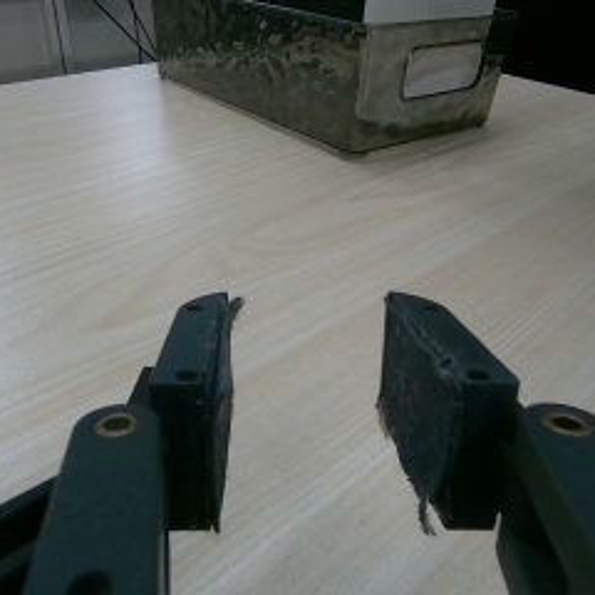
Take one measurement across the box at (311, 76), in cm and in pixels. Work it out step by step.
True size ≈ 28.5 cm
Opposite edges: (159, 71), (494, 84)
Apparent size = √((494 − 159)² + (84 − 71)²) = 335 px
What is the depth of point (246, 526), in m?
0.14
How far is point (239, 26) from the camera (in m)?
0.39
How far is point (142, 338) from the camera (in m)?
0.20
